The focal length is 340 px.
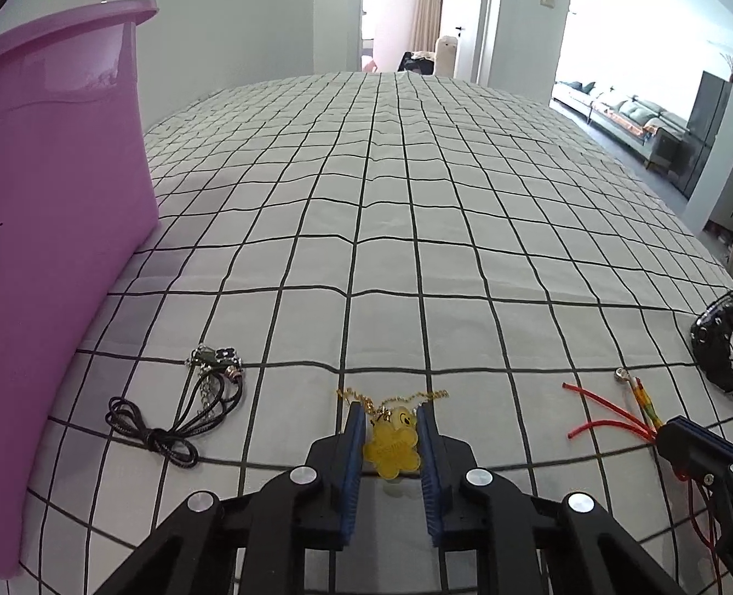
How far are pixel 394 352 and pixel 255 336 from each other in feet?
0.227

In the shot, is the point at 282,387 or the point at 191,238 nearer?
the point at 282,387

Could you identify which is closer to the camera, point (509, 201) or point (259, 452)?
point (259, 452)

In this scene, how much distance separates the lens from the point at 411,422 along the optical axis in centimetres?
12.3

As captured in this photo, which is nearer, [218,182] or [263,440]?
[263,440]

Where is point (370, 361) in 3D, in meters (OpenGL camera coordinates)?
(0.002, -0.029, -0.150)

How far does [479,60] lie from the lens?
5.779 feet

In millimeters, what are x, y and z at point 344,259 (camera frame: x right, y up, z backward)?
(-13, 23, -200)

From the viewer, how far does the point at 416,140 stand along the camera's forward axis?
35.7 centimetres

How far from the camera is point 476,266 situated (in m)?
0.198

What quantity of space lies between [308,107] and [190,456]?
537 millimetres

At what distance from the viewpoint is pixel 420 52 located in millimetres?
3585

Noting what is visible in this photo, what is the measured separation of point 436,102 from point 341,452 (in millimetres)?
607

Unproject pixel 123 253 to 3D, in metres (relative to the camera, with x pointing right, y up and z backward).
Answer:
(-0.176, 0.036, -0.195)

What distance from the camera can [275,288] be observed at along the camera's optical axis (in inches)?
7.25

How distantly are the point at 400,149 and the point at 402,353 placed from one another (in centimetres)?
26.1

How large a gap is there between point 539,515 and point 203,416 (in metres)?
0.132

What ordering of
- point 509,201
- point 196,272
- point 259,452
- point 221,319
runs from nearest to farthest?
1. point 259,452
2. point 221,319
3. point 196,272
4. point 509,201

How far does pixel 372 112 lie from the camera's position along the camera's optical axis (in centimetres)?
45.2

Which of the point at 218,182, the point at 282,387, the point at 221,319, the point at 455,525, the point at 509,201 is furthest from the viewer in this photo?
the point at 218,182

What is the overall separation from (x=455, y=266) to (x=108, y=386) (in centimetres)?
21.3

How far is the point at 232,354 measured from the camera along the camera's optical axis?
152mm

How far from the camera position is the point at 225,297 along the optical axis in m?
0.180
